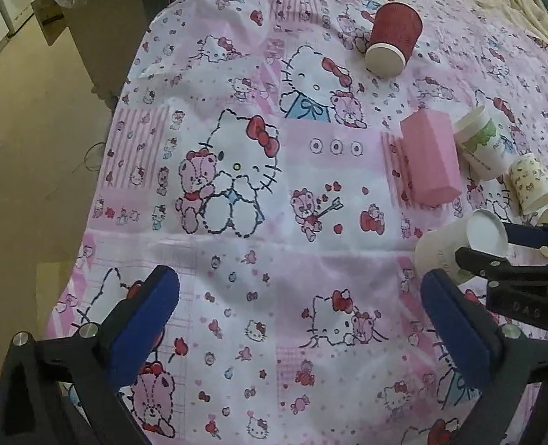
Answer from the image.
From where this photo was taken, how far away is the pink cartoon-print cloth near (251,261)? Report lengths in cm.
24.1 cm
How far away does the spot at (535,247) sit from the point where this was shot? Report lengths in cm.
17.1 cm
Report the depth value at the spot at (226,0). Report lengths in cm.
32.7 cm
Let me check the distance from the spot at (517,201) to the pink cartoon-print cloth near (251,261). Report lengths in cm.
37.9 cm
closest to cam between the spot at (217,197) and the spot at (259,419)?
the spot at (259,419)
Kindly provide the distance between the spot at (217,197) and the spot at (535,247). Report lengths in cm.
29.1 cm
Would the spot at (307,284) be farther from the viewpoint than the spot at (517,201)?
no
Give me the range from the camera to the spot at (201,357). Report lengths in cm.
20.1 cm
